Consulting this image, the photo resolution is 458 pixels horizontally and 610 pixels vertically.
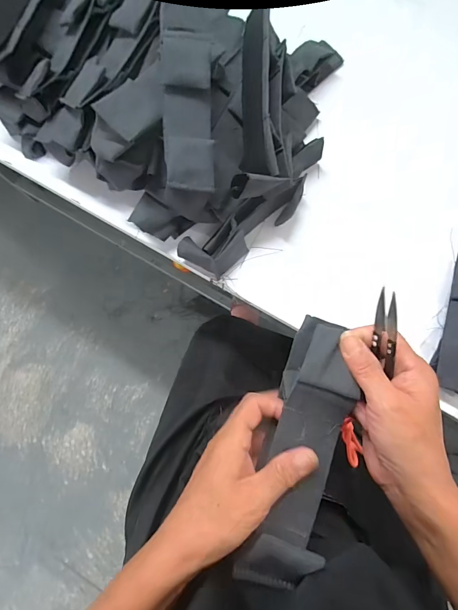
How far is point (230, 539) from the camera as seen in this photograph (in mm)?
217

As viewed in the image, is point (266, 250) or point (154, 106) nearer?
point (154, 106)

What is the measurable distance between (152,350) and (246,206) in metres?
0.902

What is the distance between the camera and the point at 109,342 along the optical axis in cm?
124.8

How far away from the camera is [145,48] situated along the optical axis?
37.4 cm

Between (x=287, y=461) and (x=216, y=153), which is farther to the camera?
(x=216, y=153)

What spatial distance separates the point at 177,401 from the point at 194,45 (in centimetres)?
42.9

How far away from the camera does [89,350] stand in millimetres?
1240

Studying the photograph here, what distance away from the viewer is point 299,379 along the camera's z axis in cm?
24.6

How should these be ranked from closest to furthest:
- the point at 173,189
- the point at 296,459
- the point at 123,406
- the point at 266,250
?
the point at 296,459, the point at 173,189, the point at 266,250, the point at 123,406

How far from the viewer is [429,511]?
8.70 inches

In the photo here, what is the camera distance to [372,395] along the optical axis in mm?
233

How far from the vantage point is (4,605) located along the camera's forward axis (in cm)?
114.4

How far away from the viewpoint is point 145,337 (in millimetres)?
1226

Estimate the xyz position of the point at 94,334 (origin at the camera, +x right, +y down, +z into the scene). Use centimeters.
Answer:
(-47.3, 10.3, 125.1)

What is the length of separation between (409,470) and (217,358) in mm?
360

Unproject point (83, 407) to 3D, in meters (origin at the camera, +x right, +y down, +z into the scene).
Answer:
(-0.500, 0.353, 1.221)

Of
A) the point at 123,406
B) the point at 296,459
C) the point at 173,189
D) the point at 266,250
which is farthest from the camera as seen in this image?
the point at 123,406

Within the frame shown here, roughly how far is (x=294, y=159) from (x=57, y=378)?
3.713 feet

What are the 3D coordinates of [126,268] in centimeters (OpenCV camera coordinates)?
(-36.3, -12.9, 126.4)

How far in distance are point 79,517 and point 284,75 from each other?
1321 millimetres

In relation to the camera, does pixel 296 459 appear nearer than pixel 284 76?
Yes

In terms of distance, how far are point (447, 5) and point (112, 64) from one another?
0.490m
